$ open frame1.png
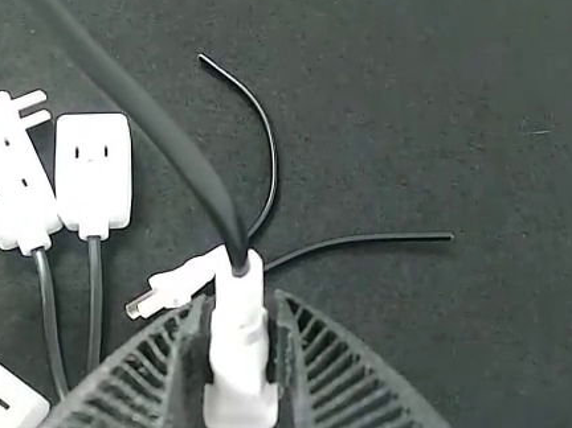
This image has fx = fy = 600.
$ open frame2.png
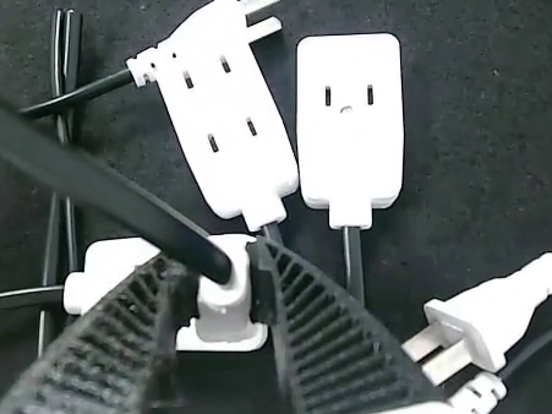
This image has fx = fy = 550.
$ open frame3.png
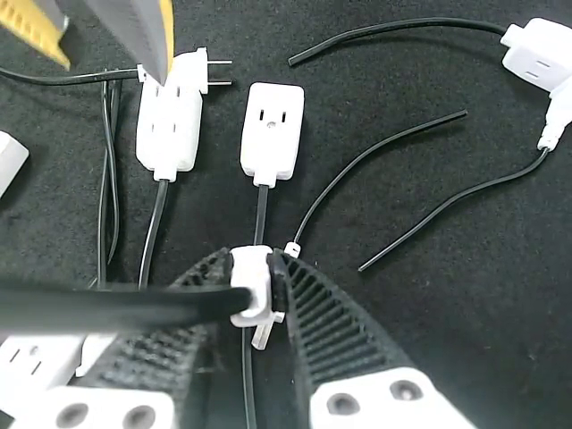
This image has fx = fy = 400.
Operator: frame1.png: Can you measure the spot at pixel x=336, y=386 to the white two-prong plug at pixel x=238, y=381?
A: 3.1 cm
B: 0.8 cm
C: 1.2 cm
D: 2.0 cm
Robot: A
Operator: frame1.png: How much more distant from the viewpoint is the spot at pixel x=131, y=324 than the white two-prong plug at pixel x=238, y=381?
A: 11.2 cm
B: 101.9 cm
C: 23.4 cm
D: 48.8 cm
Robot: A
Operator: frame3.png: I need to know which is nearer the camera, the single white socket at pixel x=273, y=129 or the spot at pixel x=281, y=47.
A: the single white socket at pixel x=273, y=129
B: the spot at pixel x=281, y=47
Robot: A
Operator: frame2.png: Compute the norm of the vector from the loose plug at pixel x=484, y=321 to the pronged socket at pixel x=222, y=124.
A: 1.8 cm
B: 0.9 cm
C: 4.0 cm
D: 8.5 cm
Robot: D
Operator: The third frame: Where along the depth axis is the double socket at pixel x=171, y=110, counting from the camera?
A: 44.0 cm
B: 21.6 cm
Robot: B
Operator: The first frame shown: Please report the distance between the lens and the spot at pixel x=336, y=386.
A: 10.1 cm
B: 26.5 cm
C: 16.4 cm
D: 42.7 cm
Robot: A
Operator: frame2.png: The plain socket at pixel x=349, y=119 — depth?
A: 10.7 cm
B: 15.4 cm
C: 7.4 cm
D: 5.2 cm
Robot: B
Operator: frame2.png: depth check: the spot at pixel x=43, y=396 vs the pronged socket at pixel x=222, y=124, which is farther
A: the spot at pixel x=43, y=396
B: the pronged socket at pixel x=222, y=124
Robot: B
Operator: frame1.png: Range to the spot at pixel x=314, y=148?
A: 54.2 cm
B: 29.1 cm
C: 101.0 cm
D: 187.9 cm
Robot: B
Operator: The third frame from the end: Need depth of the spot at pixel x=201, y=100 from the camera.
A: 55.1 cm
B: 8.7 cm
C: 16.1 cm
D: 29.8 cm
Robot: D
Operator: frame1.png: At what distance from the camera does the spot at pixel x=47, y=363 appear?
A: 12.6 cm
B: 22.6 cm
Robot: B
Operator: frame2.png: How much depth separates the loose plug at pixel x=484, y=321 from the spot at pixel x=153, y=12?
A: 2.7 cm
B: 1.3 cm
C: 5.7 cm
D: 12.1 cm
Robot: C
